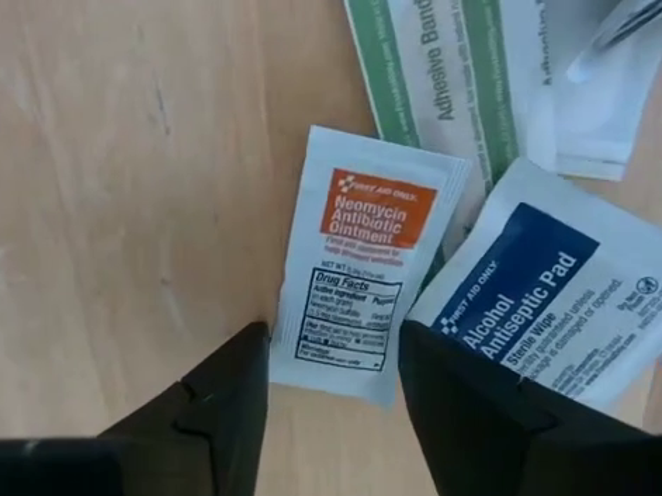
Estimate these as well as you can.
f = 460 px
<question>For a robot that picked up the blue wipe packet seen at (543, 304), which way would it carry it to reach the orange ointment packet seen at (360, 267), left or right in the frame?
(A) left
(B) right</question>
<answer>(A) left</answer>
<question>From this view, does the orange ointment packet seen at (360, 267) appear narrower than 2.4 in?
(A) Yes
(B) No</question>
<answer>(A) Yes</answer>
